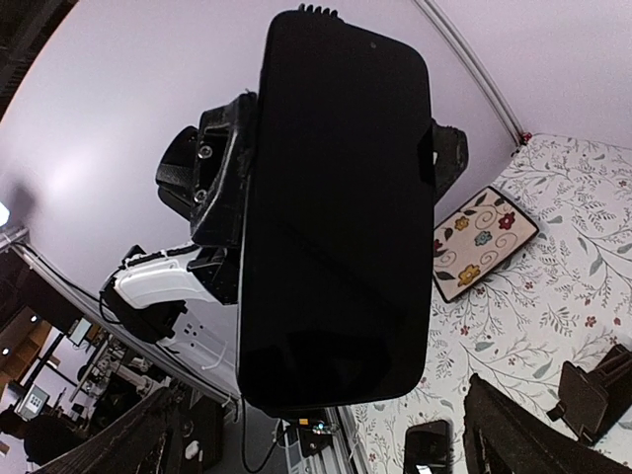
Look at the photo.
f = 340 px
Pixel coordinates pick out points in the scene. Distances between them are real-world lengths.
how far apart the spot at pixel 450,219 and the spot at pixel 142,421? ~712 mm
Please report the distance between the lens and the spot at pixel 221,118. ~128 mm
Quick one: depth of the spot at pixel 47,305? ~703 mm
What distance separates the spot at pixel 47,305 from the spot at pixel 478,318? ~1022 mm
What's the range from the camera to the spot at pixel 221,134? ~141 mm
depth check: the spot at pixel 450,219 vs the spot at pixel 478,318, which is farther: The spot at pixel 450,219
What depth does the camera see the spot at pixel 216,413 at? ~819 mm
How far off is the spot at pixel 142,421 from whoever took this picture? ~72 mm
